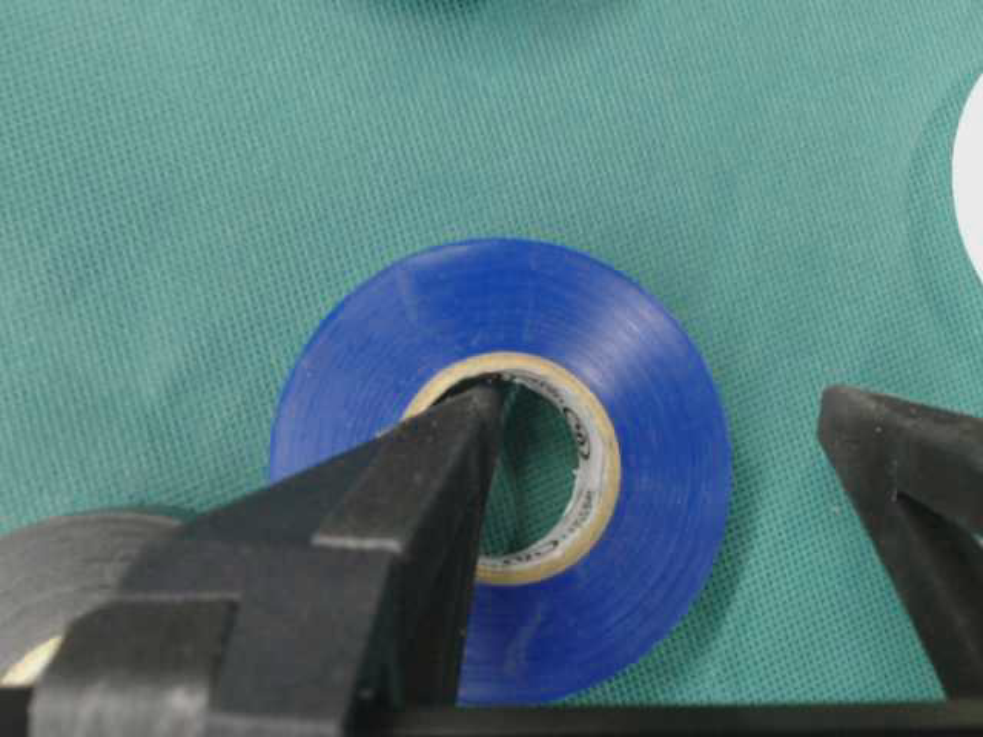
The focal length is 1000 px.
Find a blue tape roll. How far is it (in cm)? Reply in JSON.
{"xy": [613, 584], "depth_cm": 15.8}
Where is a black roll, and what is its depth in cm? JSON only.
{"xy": [60, 568], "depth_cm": 14.6}
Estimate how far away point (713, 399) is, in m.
0.162
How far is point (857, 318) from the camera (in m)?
0.188
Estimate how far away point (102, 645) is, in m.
0.073
